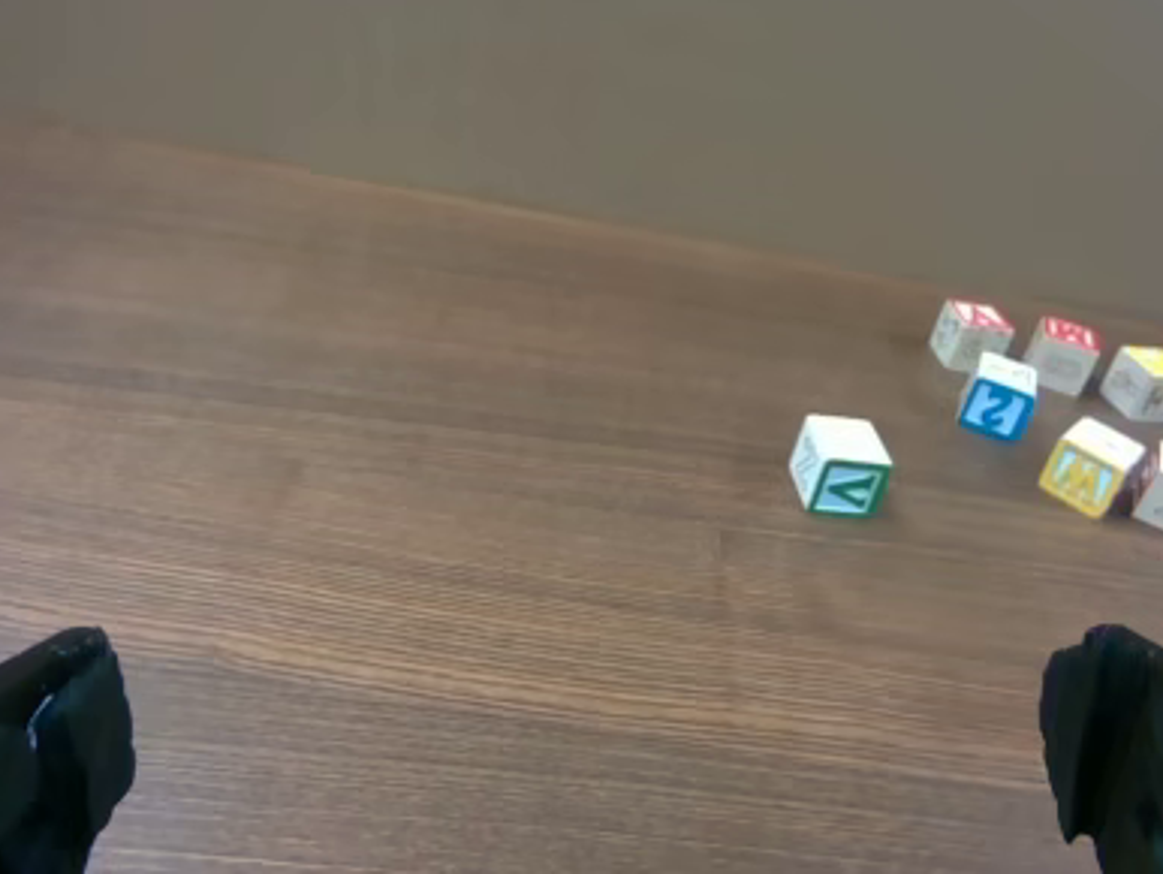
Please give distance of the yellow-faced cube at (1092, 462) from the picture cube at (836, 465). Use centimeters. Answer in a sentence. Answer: The distance of the yellow-faced cube at (1092, 462) from the picture cube at (836, 465) is about 13.1 cm.
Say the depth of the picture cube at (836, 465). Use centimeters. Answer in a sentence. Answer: From the lens, the picture cube at (836, 465) is about 39.3 cm away.
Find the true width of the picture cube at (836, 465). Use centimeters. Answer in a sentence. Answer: A gripper closing on the picture cube at (836, 465) needs an opening of about 4.1 cm.
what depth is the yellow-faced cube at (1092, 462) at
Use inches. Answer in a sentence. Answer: The distance between the lens and the yellow-faced cube at (1092, 462) is 17.1 in.
